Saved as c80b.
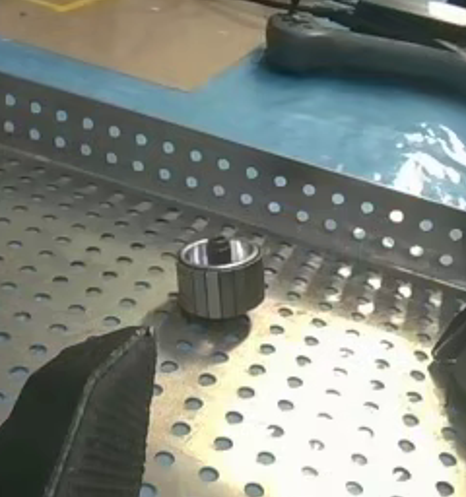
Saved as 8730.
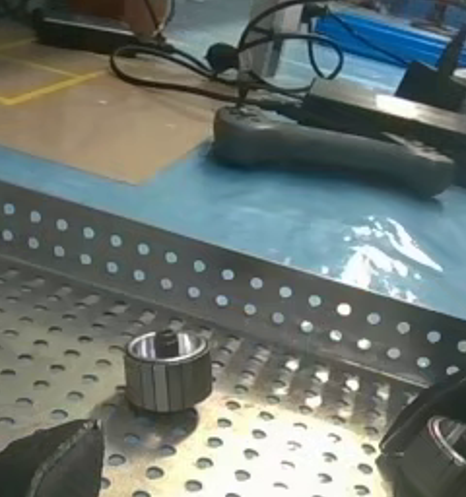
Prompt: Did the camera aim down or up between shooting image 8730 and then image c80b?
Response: Down

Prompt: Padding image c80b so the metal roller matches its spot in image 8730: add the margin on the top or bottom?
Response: Top

